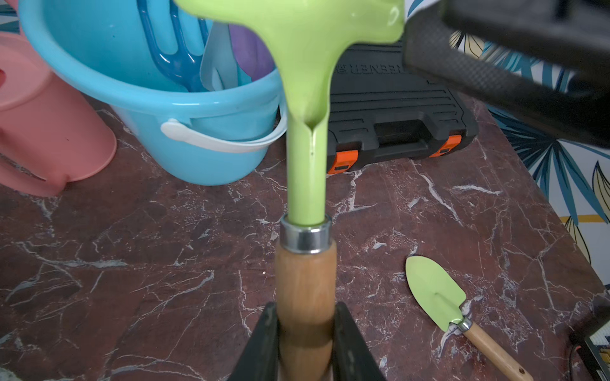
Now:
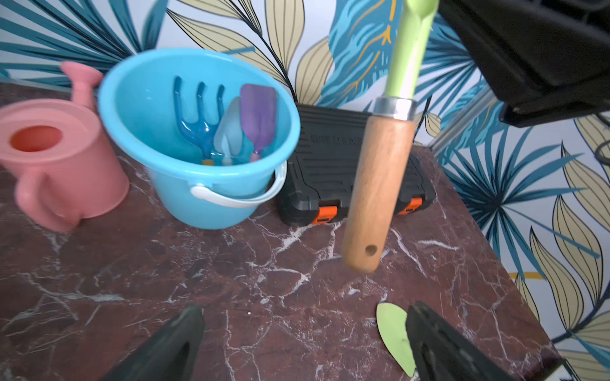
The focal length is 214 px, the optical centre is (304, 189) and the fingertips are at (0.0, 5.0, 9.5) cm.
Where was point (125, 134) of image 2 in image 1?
[67, 62]
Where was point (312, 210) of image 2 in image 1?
[328, 155]
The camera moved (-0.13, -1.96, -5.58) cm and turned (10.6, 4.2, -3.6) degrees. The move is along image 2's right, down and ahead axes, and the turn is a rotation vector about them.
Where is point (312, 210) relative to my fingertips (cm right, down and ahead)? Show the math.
Match in image 1: (328, 155)
Lens distortion: small, but non-square pixels can throw off triangulation
Depth by eye ≈ 36.0 cm
Right of the camera ≈ 1.3 cm
Down from the camera ≈ 3.2 cm
From the fingertips = (right, down, depth) − fingertips = (1.3, 3.2, 36.0) − (0.0, 5.0, 9.5) = (1.3, -1.8, 26.5) cm
Between the fingers? no
